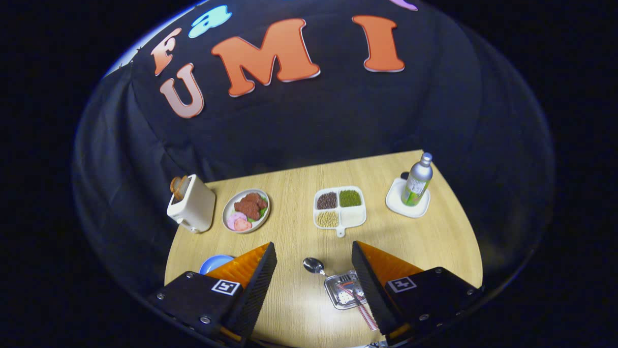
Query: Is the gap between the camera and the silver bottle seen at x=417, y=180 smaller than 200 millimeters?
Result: No
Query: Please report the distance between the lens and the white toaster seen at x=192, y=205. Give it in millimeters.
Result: 483 millimeters
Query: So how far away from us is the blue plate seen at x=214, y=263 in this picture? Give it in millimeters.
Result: 395 millimeters
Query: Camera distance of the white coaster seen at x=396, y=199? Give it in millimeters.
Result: 450 millimeters
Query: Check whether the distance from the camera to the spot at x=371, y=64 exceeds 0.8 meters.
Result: No
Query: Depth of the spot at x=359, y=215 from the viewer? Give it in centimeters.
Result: 44.0 centimeters
